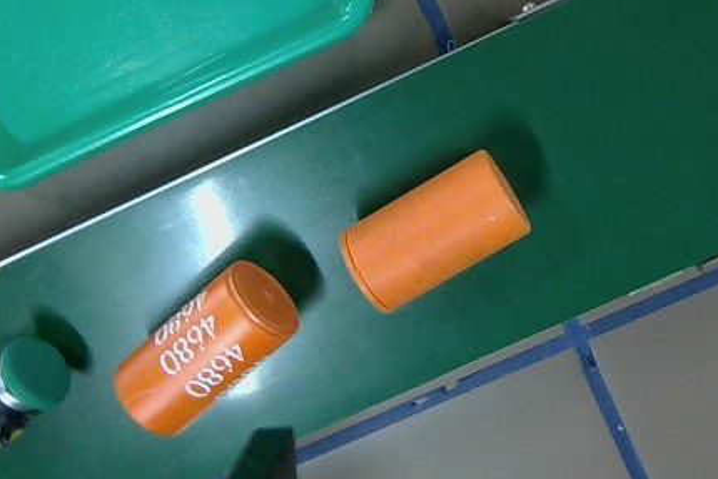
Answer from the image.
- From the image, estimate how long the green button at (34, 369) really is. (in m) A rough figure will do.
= 0.04
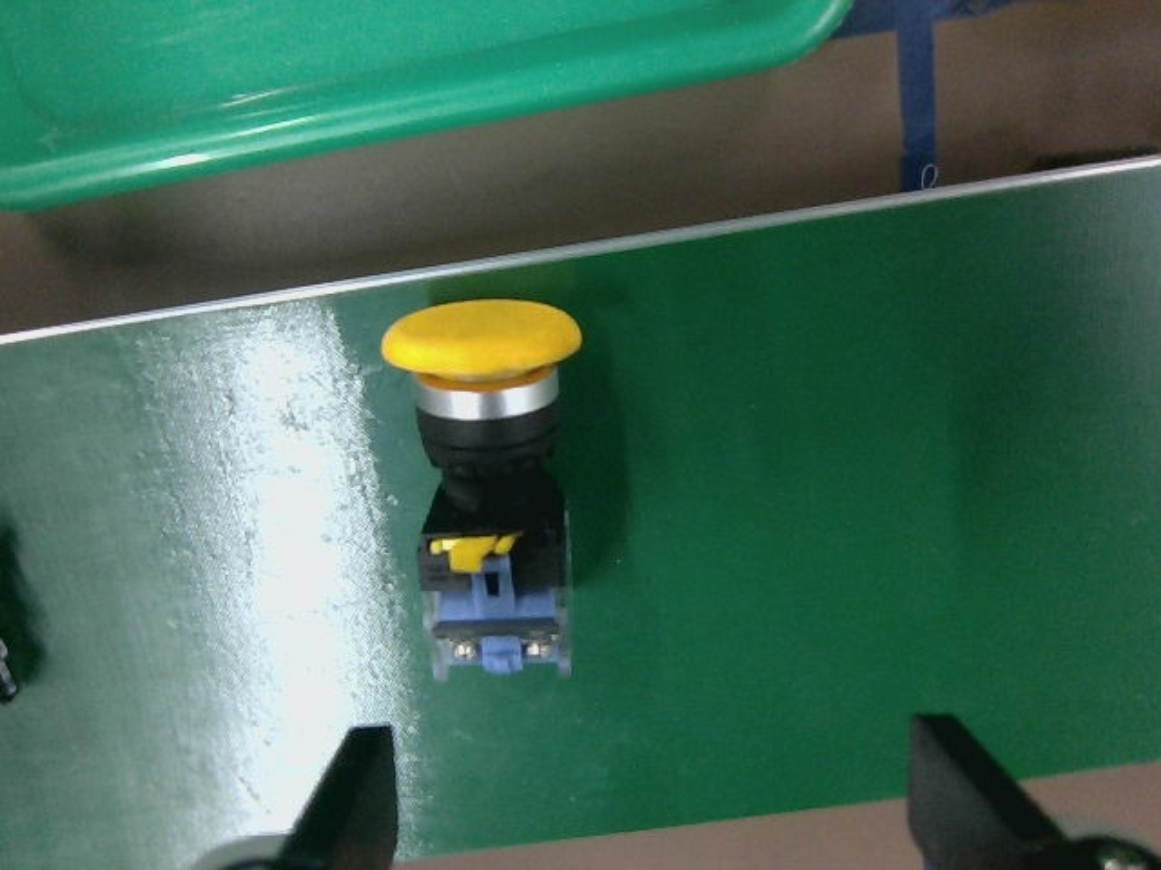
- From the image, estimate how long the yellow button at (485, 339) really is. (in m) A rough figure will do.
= 0.04
